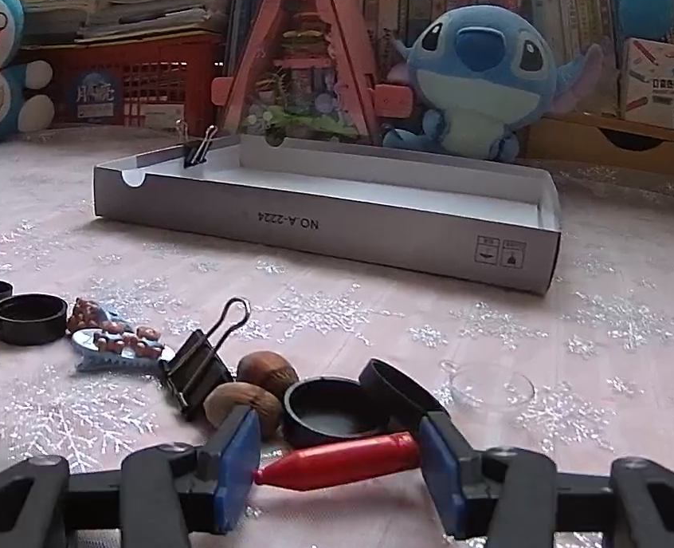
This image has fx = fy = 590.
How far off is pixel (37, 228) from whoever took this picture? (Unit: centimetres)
35.7 centimetres
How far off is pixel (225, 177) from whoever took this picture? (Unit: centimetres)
52.6 centimetres
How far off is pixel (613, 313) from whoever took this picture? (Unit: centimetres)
28.9 centimetres
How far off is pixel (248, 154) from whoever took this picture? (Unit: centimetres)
57.5 centimetres
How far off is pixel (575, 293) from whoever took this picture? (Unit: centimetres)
31.4 centimetres
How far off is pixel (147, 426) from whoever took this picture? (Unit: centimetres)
17.7 centimetres
